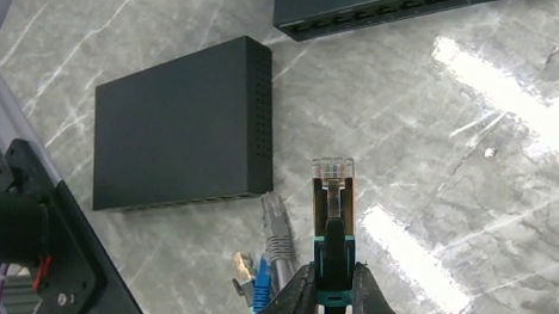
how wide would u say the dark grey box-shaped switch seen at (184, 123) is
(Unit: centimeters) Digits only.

10.0

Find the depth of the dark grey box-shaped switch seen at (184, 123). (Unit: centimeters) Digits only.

31.6

